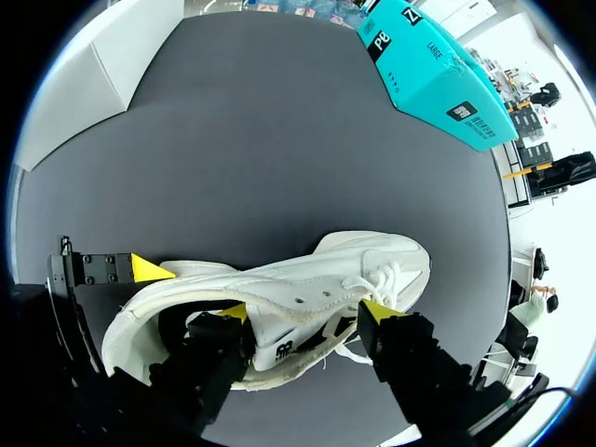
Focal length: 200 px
Measured from the camera, point x=382, y=132 is 246 millimetres away.
The estimated depth of point x=315, y=251 from the camera is 191 millimetres.
In camera coordinates, point x=325, y=231 has a depth of 203 millimetres.
The vector from point x=177, y=186 to point x=382, y=132 has a length of 269 millimetres.
The distance from the camera to point x=256, y=219 is 181 millimetres.
From the lens, point x=172, y=133 is about 155 millimetres away.
